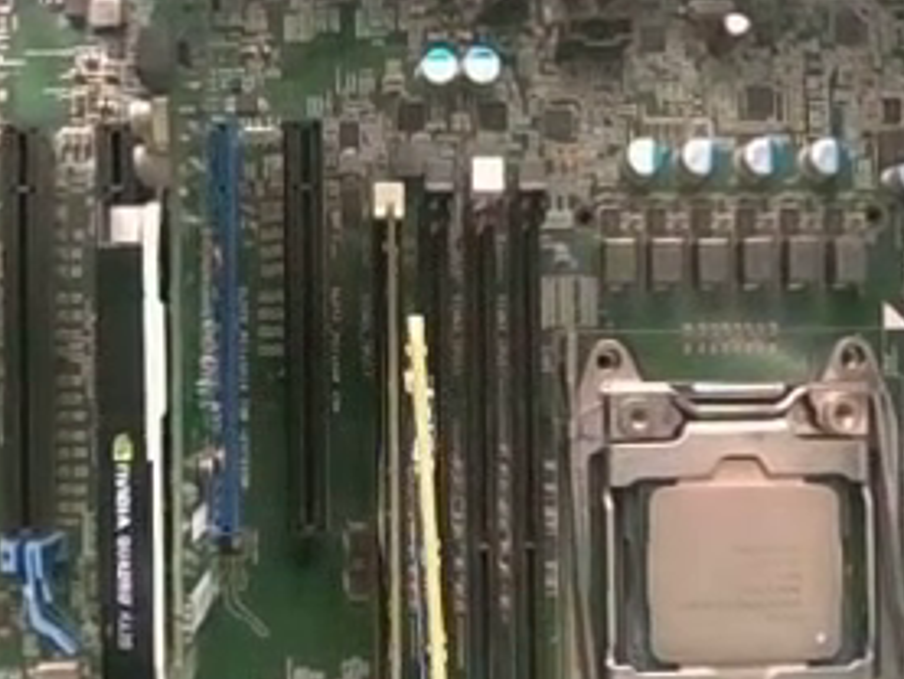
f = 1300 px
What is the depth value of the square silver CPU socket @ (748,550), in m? About 0.285 m.
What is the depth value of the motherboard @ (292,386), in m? About 0.286 m.
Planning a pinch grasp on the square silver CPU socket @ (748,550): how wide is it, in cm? About 4.4 cm.
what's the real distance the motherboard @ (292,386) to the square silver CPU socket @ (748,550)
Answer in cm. About 10.7 cm.
